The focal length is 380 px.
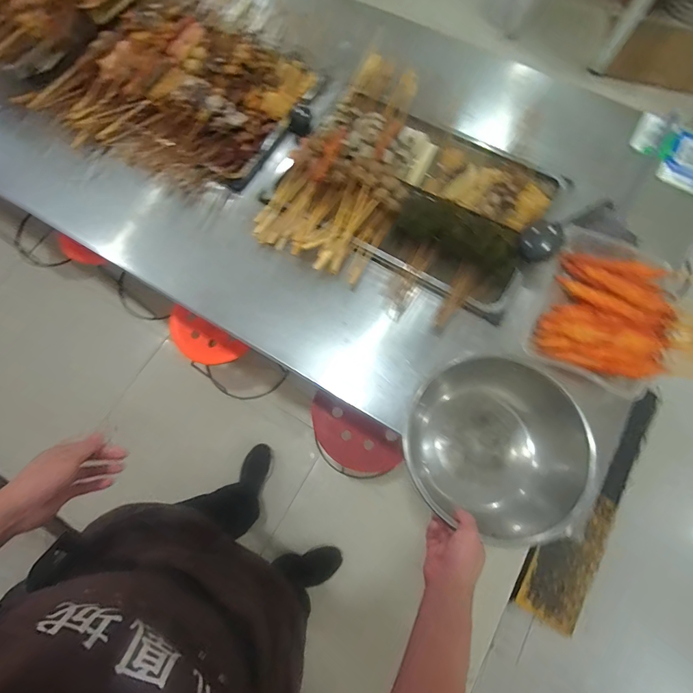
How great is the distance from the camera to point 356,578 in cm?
136.9

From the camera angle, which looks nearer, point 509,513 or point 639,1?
point 509,513

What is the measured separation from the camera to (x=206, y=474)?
1.558 meters

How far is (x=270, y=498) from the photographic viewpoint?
1509 mm

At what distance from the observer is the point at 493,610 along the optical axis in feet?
4.538

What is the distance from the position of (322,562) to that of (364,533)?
7.24 inches

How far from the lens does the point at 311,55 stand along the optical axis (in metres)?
1.061

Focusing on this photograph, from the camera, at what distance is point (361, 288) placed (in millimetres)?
870

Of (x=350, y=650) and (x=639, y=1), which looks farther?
(x=639, y=1)

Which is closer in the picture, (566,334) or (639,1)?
(566,334)

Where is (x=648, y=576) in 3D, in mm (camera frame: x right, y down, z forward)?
(1336, 1022, 1734)

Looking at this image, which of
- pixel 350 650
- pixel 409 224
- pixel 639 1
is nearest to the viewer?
pixel 409 224

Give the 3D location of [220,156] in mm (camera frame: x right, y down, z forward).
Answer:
(-322, -486, 971)

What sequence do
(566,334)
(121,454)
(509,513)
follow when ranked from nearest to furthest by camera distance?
1. (121,454)
2. (509,513)
3. (566,334)

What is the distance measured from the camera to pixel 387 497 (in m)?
1.466

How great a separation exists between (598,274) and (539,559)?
3.777 ft

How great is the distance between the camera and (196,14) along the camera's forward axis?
42.42 inches

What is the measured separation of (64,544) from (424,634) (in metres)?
0.473

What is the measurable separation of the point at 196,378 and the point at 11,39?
1182 millimetres

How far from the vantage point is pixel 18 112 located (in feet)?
3.538

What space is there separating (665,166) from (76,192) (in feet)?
6.277

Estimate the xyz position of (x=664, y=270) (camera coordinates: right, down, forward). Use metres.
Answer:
(0.677, -0.162, 0.832)

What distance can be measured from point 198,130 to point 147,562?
0.941 metres
